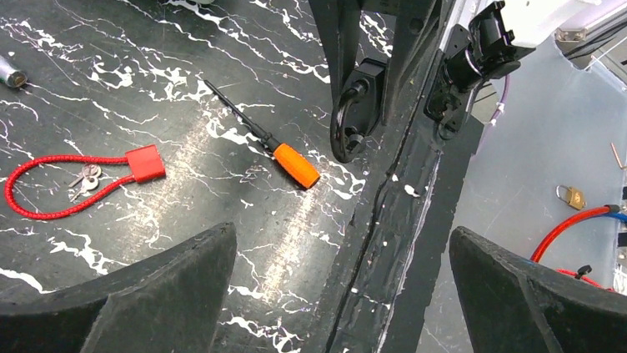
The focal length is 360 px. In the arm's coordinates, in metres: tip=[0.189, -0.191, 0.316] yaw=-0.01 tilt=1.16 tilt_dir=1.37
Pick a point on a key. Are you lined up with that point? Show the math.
Key: pixel (89, 184)
Where the gripper would land if lowered vertically: (236, 261)
Offset right in the image ≈ -0.154 m
Offset up in the image ≈ 0.072 m
Image right, in the arm's axes = (cos(yaw), sin(yaw)) = (cos(-0.01), sin(-0.01)) = (1.000, -0.010)
Image up, in the arm's axes = (-sin(yaw), cos(yaw)) = (0.010, 1.000)
Move = offset right × image right + offset up × image up = -0.154 × (1.000, -0.010) + 0.072 × (0.010, 1.000) = (-0.153, 0.074) m
New position = tip + move = (0.189, -0.191) + (-0.153, 0.074) = (0.036, -0.117) m
Distance to move = √((-0.153)² + 0.074²) = 0.170 m
Lined up (within 0.02 m)? 0.170 ≥ 0.02, so no
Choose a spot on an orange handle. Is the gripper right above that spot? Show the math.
Orange handle: pixel (295, 164)
Where the gripper would land if lowered vertically: (236, 261)
Offset right in the image ≈ 0.058 m
Offset up in the image ≈ 0.117 m
Image right, in the arm's axes = (cos(yaw), sin(yaw)) = (cos(-0.01), sin(-0.01)) = (1.000, -0.010)
Image up, in the arm's axes = (-sin(yaw), cos(yaw)) = (0.010, 1.000)
Move = offset right × image right + offset up × image up = 0.058 × (1.000, -0.010) + 0.117 × (0.010, 1.000) = (0.059, 0.116) m
New position = tip + move = (0.189, -0.191) + (0.059, 0.116) = (0.248, -0.075) m
Distance to move = √(0.059² + 0.116²) = 0.130 m
Lined up (within 0.02 m)? 0.130 ≥ 0.02, so no
